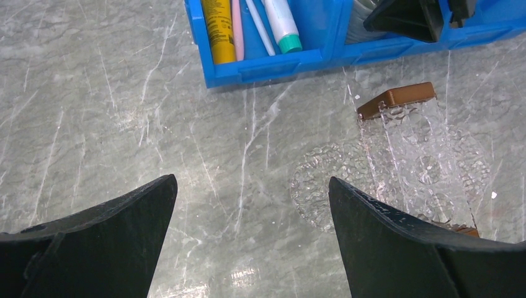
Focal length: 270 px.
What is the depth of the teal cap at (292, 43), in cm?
33.1
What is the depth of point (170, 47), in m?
0.355
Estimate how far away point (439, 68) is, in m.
0.401
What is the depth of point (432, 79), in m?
0.397
